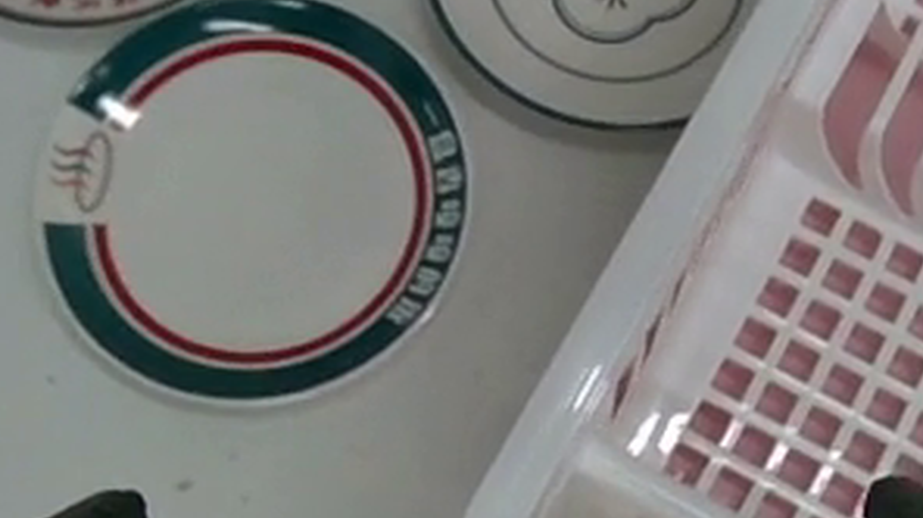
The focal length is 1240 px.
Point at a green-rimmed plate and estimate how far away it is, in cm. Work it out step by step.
Location: (254, 163)
Opposite edges: (35, 201), (466, 201)
Size in pixels = 466 - 35 = 431 px
Physical size ~ 17.7 cm
Depth = focal length * physical size / size in pixels = 1240 * 17.7 / 431 = 50.9 cm
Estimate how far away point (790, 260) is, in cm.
51.2
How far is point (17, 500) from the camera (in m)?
0.49
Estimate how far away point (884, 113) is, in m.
0.48
